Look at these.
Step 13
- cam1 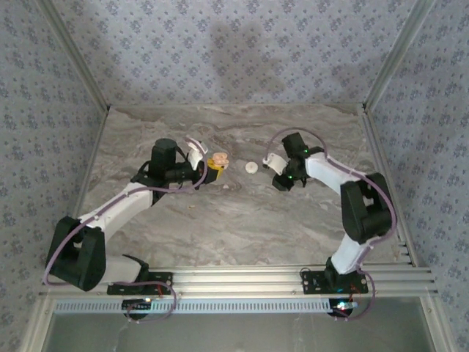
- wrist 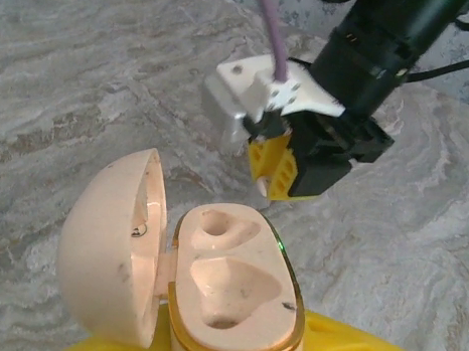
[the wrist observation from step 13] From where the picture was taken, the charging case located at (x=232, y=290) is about 0.07 m away.
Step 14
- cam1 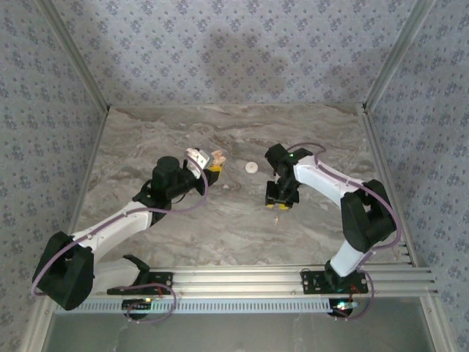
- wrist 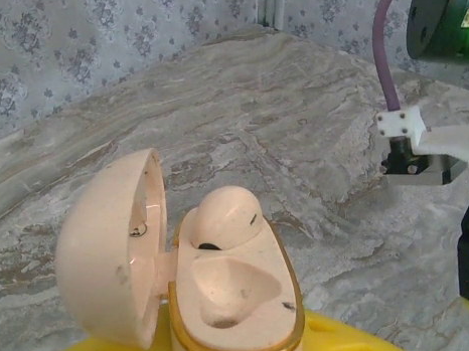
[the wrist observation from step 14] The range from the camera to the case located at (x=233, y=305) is 0.06 m.
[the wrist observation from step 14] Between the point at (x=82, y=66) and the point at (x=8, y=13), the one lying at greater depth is the point at (x=82, y=66).
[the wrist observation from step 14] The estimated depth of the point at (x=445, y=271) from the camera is 0.35 m.
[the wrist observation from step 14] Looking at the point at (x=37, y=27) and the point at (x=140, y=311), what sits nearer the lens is the point at (x=140, y=311).
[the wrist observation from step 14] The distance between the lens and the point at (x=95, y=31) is 0.54 m.
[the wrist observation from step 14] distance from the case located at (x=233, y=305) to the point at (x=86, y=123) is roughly 0.48 m
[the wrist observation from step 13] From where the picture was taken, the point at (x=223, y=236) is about 0.08 m away.
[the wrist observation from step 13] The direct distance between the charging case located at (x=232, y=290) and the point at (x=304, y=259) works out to 0.29 m.
